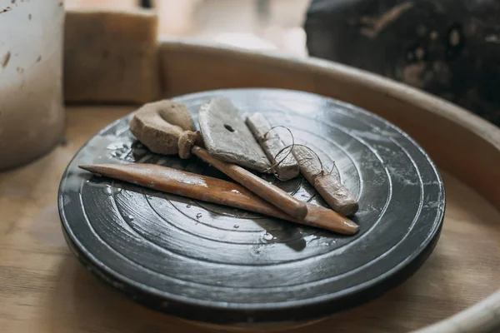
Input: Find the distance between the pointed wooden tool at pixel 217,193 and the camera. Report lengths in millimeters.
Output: 594 millimeters.
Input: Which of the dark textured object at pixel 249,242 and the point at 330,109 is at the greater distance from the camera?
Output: The point at 330,109.
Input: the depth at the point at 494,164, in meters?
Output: 0.679 meters.
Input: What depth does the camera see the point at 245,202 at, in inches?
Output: 23.1 inches.
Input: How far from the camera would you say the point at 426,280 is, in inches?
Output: 24.1 inches.
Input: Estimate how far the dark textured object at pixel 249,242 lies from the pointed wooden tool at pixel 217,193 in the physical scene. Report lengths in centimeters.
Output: 5.3 centimeters.
